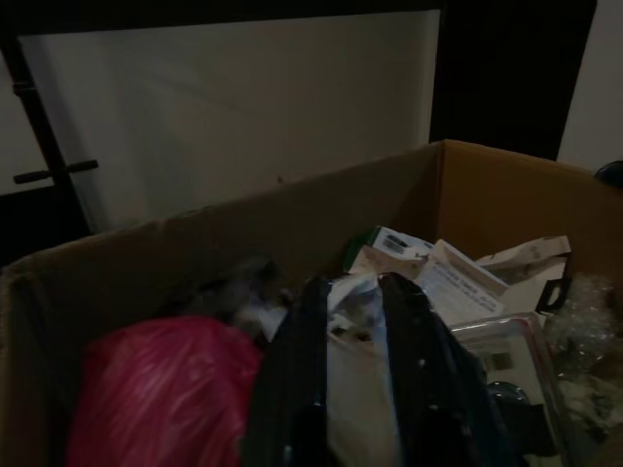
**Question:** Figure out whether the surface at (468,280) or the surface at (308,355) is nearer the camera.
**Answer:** the surface at (308,355)

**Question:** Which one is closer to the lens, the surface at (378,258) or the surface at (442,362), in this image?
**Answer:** the surface at (442,362)

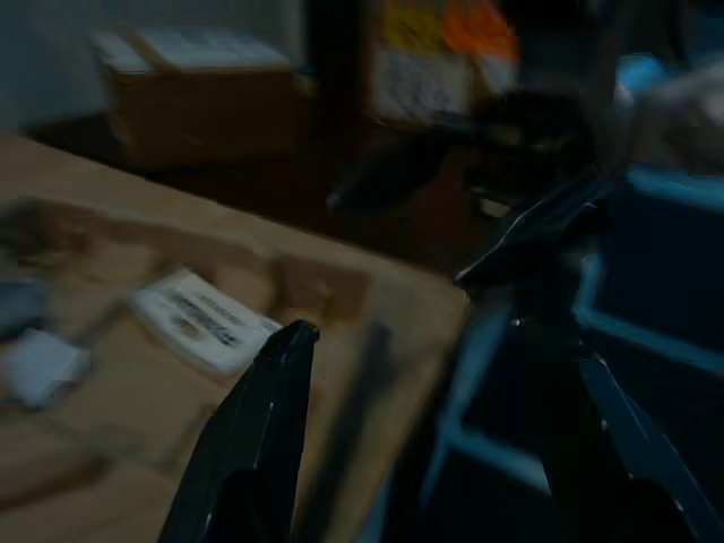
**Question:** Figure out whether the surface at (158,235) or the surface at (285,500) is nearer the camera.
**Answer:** the surface at (285,500)

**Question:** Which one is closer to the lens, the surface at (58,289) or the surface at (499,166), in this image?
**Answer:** the surface at (499,166)

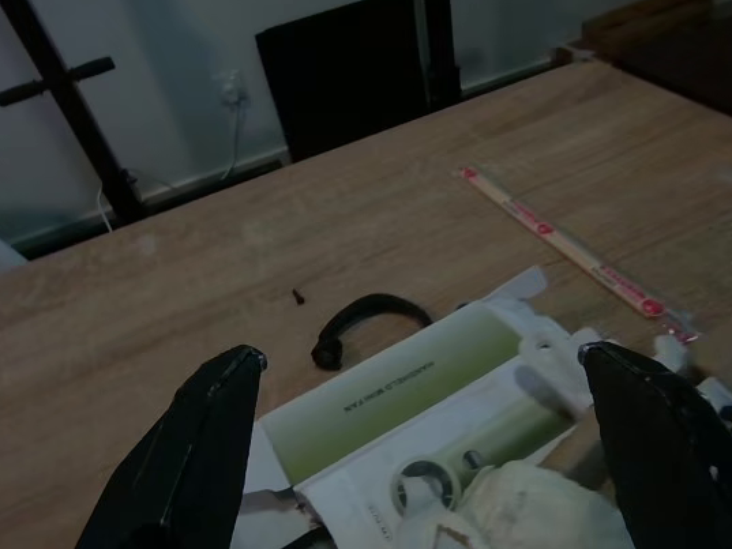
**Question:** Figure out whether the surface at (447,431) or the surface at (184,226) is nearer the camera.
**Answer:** the surface at (447,431)

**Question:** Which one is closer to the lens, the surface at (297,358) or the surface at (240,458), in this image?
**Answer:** the surface at (240,458)

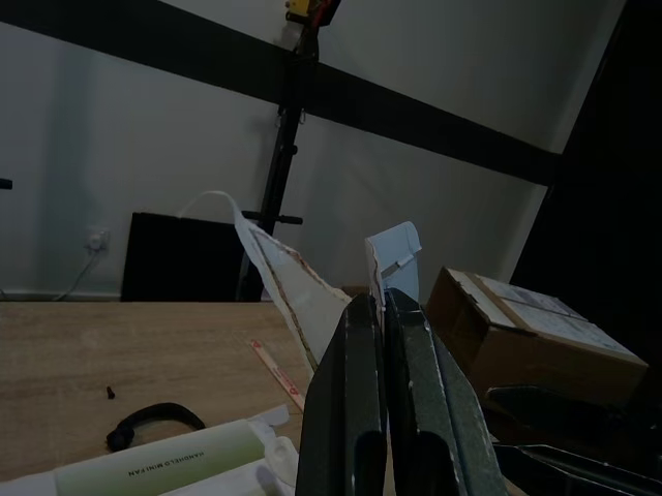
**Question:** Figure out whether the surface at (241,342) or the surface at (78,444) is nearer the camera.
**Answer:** the surface at (78,444)

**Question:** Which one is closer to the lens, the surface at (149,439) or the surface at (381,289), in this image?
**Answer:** the surface at (381,289)

